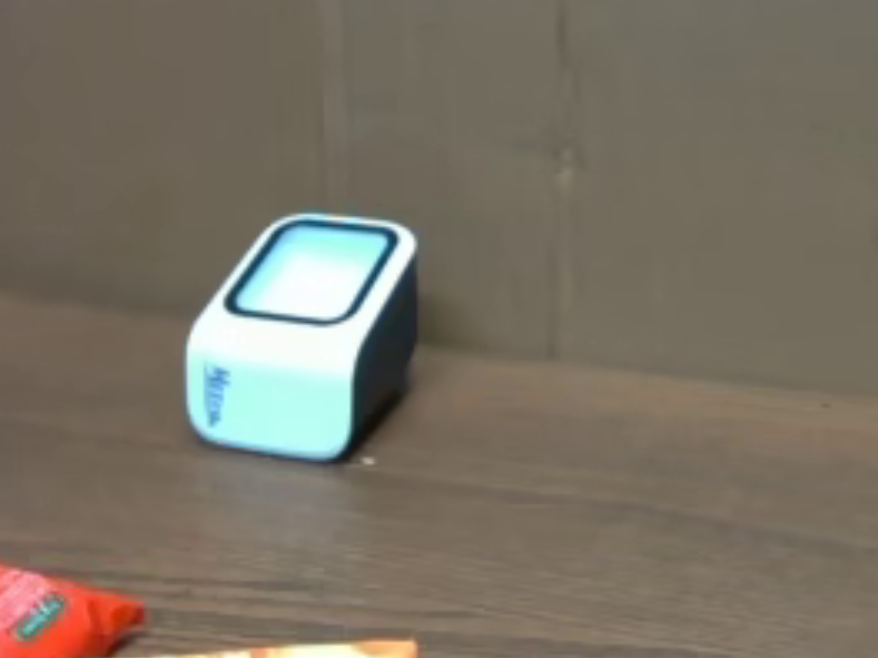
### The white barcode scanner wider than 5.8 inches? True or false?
false

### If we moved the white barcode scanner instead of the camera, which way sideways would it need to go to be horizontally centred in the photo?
right

